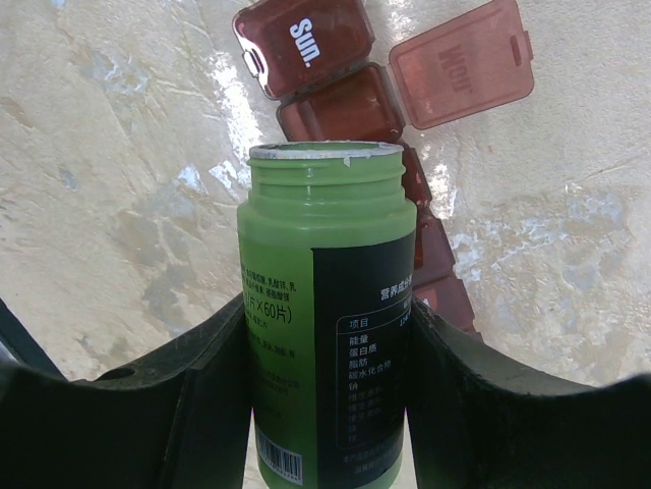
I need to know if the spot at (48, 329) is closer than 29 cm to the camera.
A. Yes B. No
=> A
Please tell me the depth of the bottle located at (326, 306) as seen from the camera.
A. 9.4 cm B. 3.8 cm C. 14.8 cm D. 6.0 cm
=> A
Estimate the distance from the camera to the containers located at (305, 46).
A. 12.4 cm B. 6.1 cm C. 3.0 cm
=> A
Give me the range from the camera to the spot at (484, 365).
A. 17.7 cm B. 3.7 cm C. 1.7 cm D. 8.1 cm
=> D
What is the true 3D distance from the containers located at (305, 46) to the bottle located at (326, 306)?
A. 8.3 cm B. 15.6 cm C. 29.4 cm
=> A
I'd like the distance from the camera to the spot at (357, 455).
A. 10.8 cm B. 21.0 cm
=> A
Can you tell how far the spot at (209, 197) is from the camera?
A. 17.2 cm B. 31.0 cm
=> A
